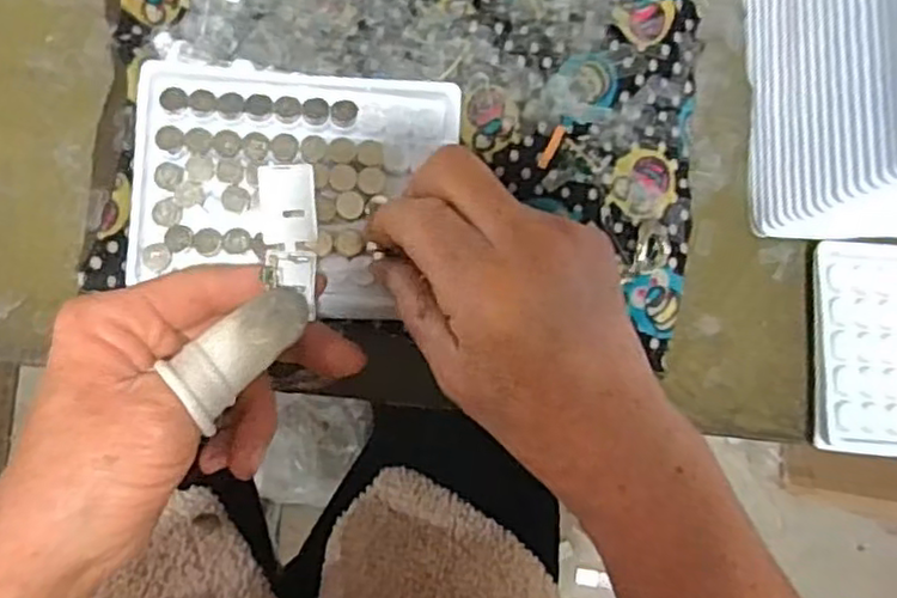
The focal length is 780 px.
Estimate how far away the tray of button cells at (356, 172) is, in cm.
32.1
